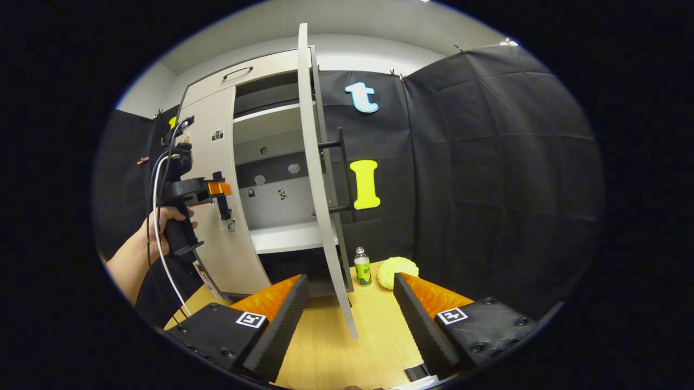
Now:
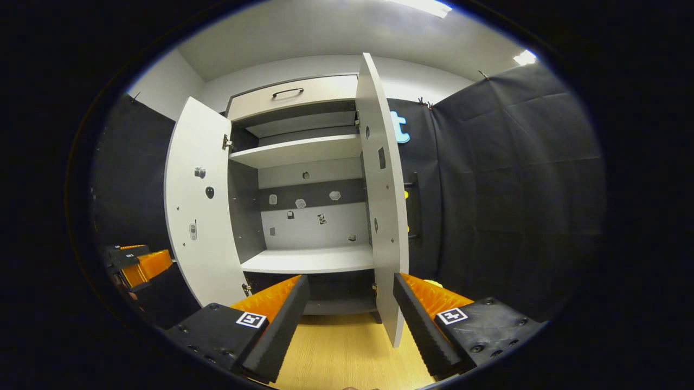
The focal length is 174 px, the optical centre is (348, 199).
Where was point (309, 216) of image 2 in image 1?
[269, 193]
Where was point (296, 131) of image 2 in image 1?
[254, 108]
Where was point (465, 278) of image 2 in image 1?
[444, 254]
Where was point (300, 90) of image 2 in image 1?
[250, 68]
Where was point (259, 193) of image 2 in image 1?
hidden
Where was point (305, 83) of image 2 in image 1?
[257, 61]
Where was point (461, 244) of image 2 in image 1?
[437, 217]
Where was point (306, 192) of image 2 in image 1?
[265, 168]
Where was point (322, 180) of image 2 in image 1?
[280, 153]
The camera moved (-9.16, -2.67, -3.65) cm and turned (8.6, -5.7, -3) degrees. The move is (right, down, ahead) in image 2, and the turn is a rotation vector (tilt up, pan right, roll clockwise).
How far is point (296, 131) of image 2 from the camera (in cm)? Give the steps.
Match in image 1: (254, 108)
Lens distortion: too large to triangulate
Depth ≈ 76.1 cm
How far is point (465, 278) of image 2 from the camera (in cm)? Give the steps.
Match in image 1: (444, 254)
Lens distortion: too large to triangulate
Depth ≈ 75.9 cm
